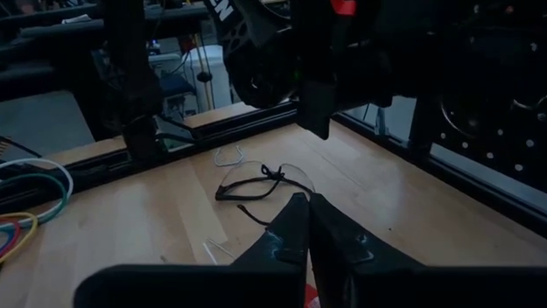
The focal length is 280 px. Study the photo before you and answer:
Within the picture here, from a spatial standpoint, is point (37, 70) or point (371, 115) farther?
point (37, 70)

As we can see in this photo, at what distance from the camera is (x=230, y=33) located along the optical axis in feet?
0.87

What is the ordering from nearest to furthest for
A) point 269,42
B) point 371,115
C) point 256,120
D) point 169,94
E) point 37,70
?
point 269,42, point 371,115, point 256,120, point 37,70, point 169,94

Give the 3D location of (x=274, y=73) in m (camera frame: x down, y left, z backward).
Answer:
(-0.070, -0.001, -0.248)

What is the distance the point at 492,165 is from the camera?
0.34m

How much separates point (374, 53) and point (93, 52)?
72.7 centimetres

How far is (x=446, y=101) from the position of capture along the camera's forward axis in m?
0.38

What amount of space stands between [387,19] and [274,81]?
0.356 ft

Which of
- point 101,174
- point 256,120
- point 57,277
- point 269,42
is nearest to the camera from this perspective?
point 269,42

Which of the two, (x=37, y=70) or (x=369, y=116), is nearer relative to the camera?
(x=369, y=116)

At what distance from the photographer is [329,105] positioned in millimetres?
241

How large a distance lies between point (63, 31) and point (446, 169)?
83.2 cm

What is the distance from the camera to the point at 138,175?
1.590 ft

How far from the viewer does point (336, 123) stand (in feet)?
1.89

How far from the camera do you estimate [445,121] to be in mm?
384

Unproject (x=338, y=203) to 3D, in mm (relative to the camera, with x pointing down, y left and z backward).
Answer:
(66, -87, -381)

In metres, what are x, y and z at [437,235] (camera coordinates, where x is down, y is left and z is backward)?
(0.093, -0.186, -0.318)

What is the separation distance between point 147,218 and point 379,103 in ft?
1.08

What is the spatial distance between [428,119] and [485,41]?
0.12 meters

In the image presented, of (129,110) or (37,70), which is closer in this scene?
(129,110)

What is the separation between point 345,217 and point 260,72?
19.8cm

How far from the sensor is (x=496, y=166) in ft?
1.12

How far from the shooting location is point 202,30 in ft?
2.91
